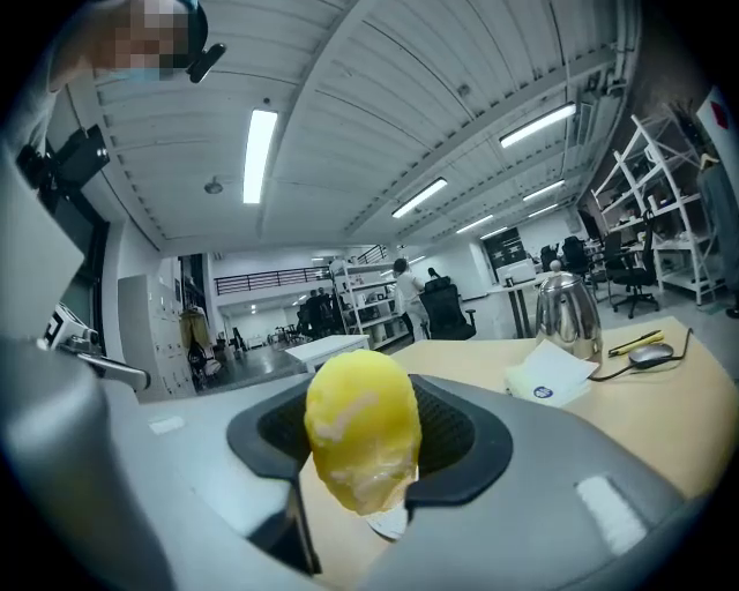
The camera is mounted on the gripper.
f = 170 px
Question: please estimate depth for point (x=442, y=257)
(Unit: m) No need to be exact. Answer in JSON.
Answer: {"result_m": 4.91}

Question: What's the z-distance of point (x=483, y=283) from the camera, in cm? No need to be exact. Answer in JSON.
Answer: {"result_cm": 425}

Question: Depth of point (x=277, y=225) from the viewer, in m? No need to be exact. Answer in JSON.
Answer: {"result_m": 2.90}

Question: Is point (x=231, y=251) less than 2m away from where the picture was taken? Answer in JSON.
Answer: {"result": false}

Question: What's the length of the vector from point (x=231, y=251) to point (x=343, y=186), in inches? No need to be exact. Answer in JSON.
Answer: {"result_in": 98}

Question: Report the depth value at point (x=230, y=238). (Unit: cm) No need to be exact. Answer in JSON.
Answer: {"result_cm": 268}

